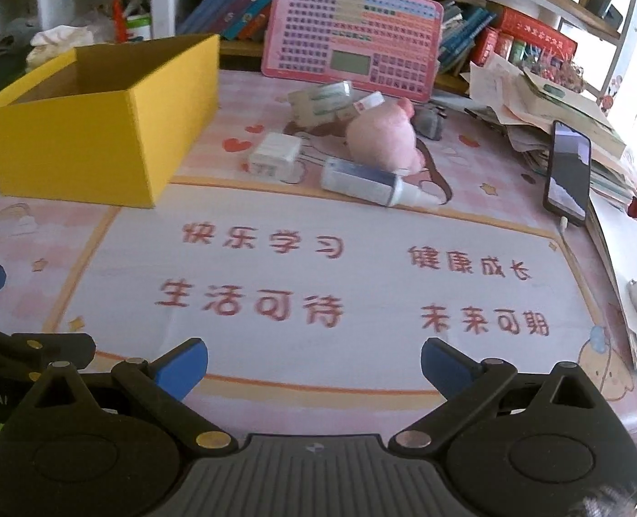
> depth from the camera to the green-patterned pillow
The camera can't see the green-patterned pillow from here.
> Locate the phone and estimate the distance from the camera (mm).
x=570, y=172, 377 millimetres
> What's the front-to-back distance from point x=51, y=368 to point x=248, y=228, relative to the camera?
223 millimetres.
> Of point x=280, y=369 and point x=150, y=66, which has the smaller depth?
Point x=280, y=369.
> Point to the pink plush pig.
x=383, y=140
